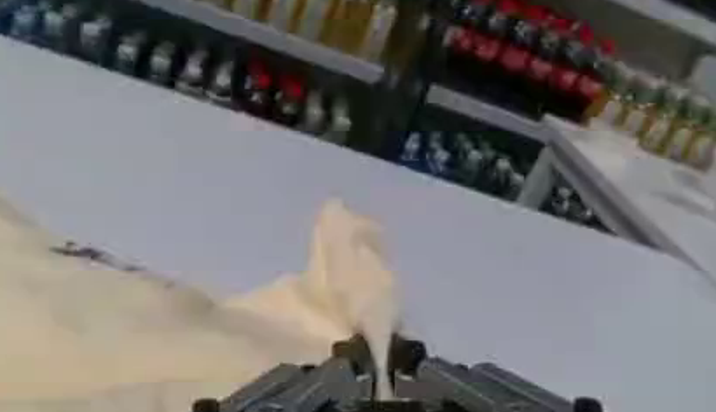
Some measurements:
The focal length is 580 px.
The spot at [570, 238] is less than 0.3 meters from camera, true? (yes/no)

No

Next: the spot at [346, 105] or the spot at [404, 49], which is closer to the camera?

The spot at [404, 49]

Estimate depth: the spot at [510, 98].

Approx. 1.4 meters

